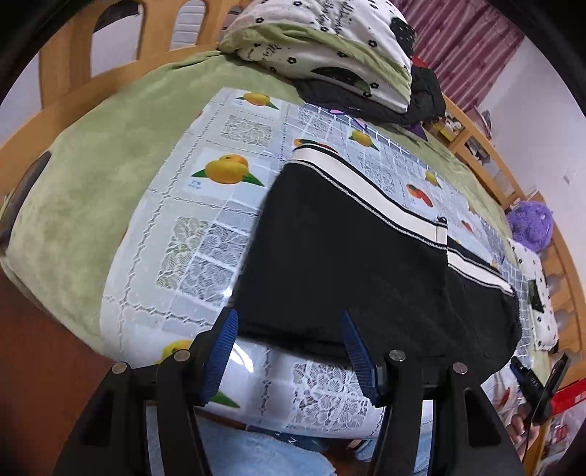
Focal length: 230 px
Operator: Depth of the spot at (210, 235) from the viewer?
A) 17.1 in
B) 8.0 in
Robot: B
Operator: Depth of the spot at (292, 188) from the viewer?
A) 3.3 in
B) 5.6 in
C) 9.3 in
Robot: C
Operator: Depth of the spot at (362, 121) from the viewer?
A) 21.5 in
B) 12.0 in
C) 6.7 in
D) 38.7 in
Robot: A
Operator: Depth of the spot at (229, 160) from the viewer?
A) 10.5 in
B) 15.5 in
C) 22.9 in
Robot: A
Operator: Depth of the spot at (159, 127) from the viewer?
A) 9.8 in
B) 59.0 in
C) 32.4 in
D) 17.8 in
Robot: A
